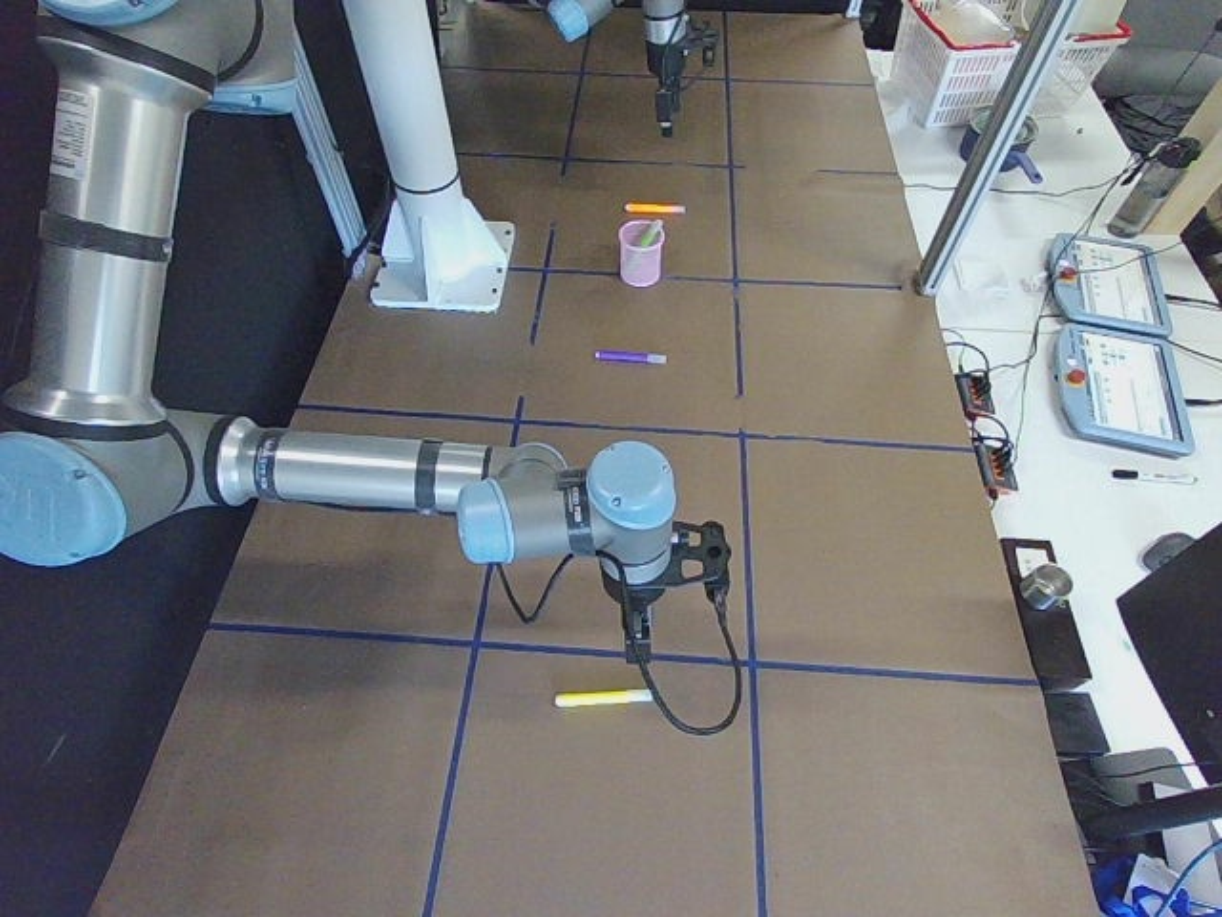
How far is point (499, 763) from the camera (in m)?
0.932
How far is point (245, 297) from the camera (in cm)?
123.2
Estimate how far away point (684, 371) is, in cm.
132.2
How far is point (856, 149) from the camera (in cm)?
174.0
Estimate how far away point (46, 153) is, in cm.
76.2
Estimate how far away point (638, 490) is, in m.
0.596
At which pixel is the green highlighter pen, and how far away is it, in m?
(653, 230), 1.425 m
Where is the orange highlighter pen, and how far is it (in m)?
(632, 207), 1.600 m
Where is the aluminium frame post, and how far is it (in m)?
(1039, 29), 1.030 m
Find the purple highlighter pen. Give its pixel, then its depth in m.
(650, 358), 1.340 m
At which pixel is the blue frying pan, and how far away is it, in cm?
(1018, 157), 176.2 cm
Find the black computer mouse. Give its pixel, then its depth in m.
(1161, 549), 1.195 m
